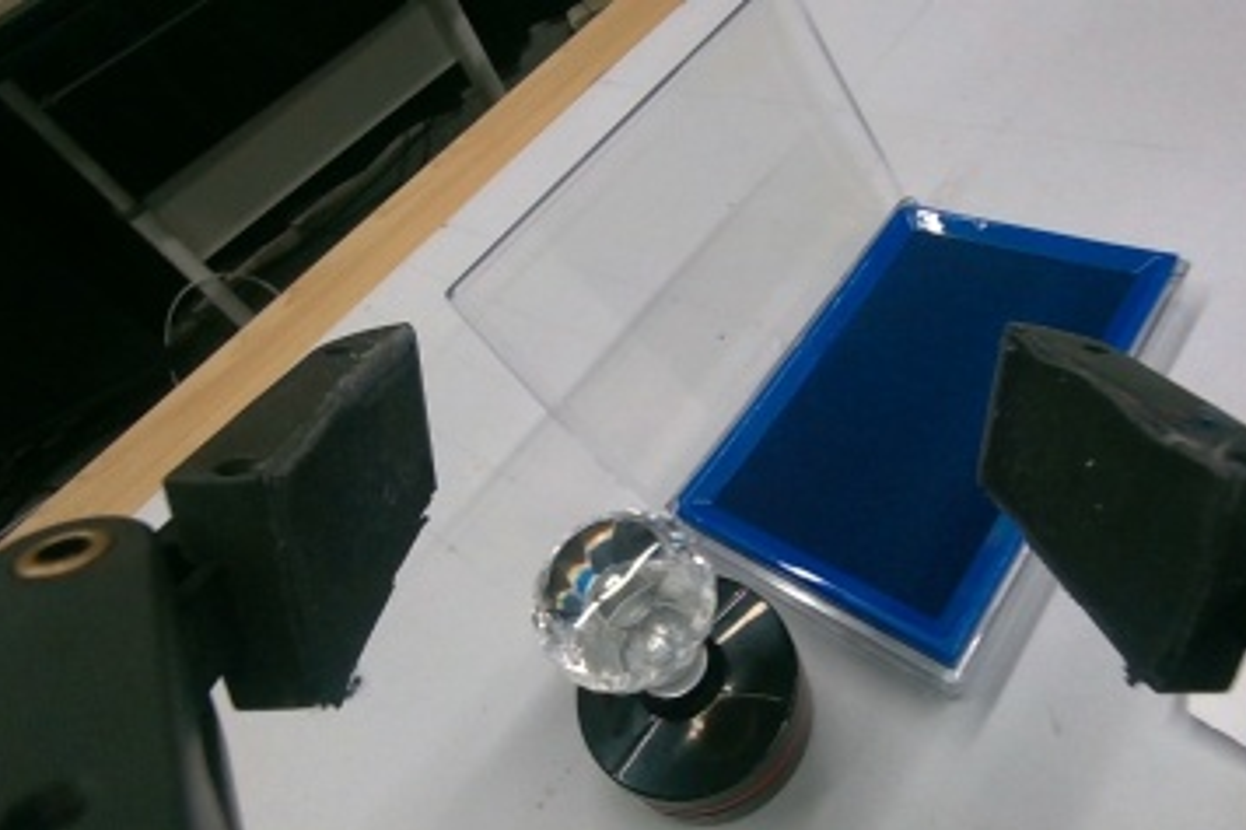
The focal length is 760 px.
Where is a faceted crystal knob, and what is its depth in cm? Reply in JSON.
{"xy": [624, 590], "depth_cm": 13.6}
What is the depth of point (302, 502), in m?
0.073
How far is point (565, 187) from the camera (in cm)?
18.6
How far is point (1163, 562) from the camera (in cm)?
7.6
